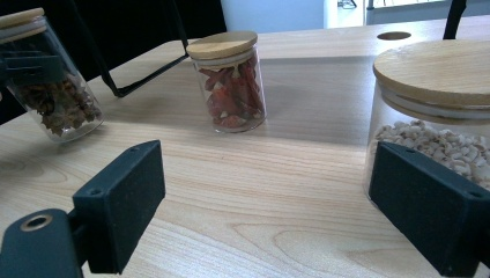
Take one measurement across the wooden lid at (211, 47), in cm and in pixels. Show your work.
Actual span ≈ 6.6 cm
Opposite edges: (187, 52), (257, 38)
Apparent span = √((257 - 187)² + (52 - 38)²) = 71 px
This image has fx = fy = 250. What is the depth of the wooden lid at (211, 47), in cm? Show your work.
Depth = focal length × actual span / apparent span = 250 × 6.6 / 71 = 23.2 cm
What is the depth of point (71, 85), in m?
0.284
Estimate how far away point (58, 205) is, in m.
0.215
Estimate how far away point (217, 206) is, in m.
0.184
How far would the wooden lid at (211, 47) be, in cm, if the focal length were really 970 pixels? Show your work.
Depth = focal length × actual span / apparent span = 970 × 6.6 / 71 = 90.2 cm
